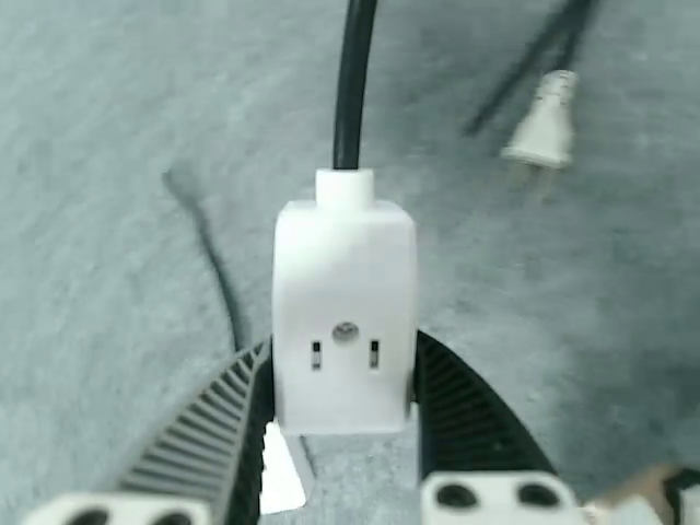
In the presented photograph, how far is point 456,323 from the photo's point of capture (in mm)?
231

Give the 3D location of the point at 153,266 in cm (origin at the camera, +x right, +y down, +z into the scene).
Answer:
(-10.0, 0.4, 26.8)

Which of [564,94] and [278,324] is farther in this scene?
[564,94]

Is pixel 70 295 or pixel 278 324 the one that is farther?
pixel 70 295

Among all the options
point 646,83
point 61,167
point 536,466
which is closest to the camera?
point 536,466

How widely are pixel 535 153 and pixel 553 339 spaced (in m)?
0.084

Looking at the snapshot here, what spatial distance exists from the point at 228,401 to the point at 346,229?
43 millimetres

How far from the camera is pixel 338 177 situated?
111mm

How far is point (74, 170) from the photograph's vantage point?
0.269m

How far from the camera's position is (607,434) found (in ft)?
0.758

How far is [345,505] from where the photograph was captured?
269mm

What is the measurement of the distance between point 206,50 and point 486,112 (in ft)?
0.441

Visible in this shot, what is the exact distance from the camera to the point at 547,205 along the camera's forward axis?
0.211m

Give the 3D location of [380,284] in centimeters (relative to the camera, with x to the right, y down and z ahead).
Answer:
(0.9, 0.6, 10.7)

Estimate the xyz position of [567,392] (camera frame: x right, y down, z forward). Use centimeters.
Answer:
(10.5, 6.1, 23.0)

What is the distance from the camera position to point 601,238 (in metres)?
0.210

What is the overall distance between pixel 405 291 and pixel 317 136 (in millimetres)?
138

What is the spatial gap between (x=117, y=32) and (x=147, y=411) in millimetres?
205

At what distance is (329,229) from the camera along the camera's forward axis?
4.17 inches

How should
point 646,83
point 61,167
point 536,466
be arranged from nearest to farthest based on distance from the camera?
1. point 536,466
2. point 646,83
3. point 61,167

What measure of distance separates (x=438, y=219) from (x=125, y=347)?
0.189 m

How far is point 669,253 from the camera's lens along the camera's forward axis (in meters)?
0.207

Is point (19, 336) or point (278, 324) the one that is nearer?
point (278, 324)
